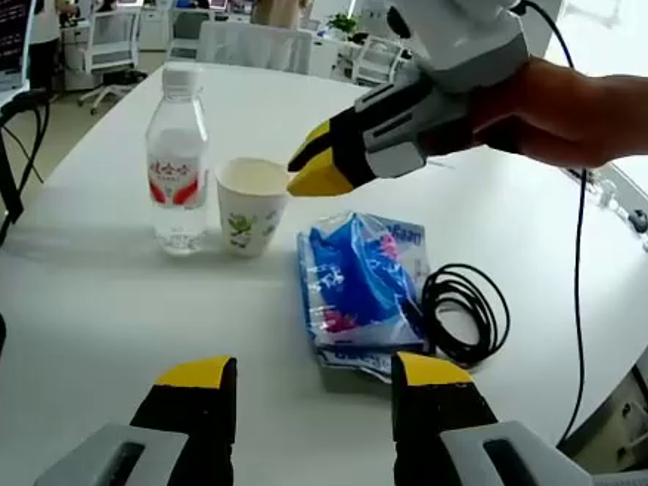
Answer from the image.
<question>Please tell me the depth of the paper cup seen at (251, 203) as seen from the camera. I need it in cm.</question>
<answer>25.8 centimeters</answer>
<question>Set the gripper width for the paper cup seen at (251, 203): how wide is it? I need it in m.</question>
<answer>0.058 meters</answer>
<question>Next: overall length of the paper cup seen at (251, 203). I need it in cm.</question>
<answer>9.7 centimeters</answer>
